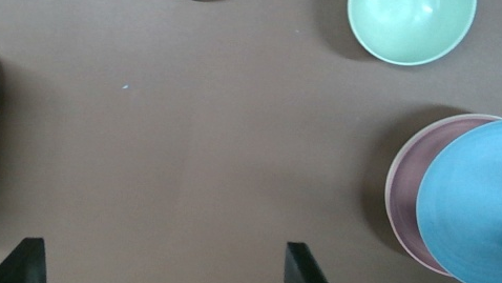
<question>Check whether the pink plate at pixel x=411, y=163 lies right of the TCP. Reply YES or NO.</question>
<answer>YES</answer>
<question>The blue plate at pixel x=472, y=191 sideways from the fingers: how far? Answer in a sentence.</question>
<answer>That's 0.258 metres right.</answer>
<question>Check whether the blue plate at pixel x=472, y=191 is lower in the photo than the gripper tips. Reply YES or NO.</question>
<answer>NO.</answer>
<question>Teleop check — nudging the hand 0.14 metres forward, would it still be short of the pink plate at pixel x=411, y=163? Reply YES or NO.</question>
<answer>YES</answer>
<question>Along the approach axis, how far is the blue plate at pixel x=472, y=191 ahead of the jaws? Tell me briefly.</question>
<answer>Estimated 0.192 metres.</answer>
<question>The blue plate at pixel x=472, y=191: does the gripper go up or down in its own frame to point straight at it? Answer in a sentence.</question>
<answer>Go down.</answer>
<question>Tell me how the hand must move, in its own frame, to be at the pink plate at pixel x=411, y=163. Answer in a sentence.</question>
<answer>Shift 0.276 metres right, 0.031 metres down and 0.325 metres forward.</answer>
